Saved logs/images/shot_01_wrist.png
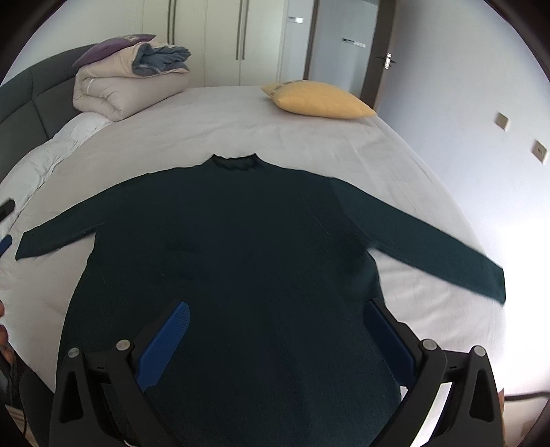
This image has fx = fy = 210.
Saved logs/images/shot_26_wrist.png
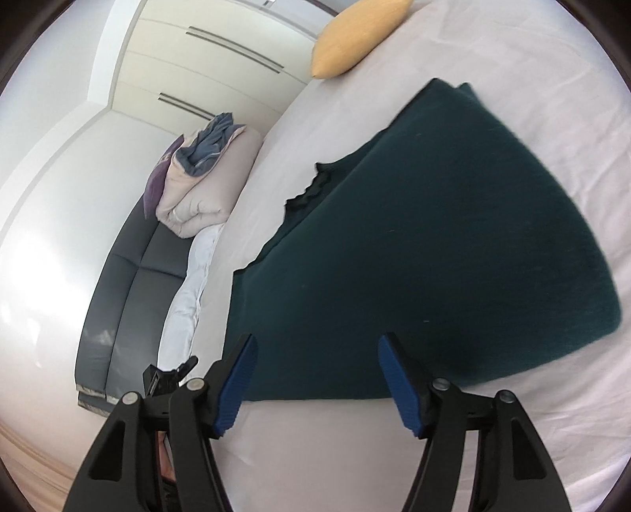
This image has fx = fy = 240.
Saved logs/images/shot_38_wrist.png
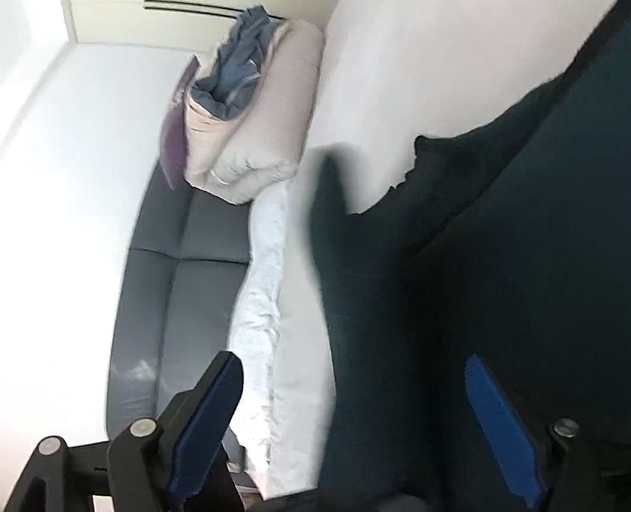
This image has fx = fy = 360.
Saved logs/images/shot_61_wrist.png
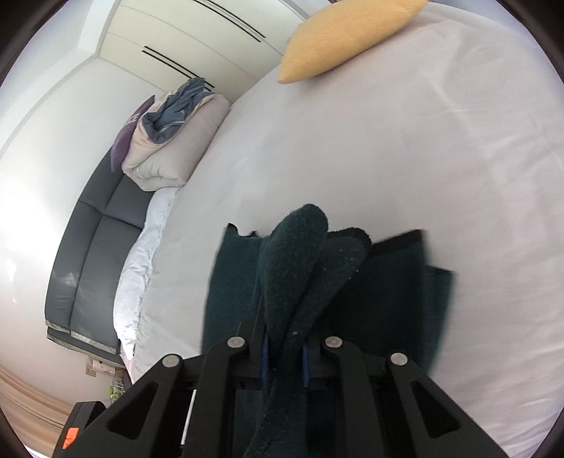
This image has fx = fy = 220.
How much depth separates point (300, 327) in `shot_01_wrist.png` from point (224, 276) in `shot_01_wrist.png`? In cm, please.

Approximately 3.6 cm.

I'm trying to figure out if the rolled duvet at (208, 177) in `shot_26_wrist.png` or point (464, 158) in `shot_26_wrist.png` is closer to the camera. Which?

Point (464, 158) in `shot_26_wrist.png`.

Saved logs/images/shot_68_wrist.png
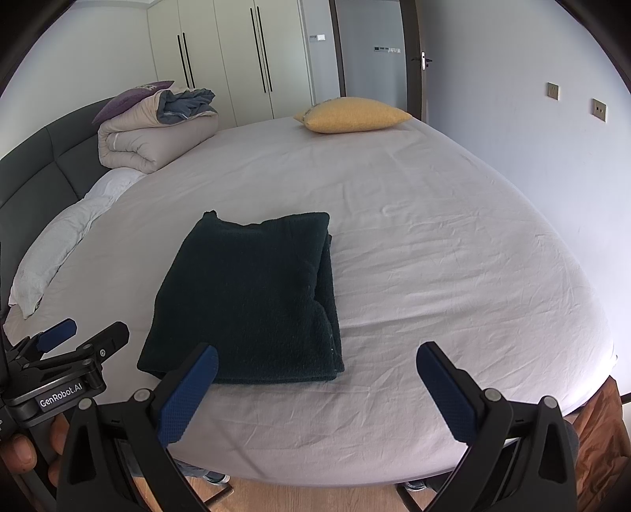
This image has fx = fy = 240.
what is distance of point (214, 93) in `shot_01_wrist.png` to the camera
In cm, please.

Approximately 102.0 cm.

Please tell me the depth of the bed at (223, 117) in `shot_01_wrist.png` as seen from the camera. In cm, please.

Approximately 68.0 cm.

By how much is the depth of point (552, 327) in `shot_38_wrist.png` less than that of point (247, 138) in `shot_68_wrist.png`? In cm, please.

90.0 cm.

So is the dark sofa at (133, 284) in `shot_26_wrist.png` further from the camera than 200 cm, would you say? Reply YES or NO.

NO.

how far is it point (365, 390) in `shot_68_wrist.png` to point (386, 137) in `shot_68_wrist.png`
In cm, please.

Approximately 84.1 cm.

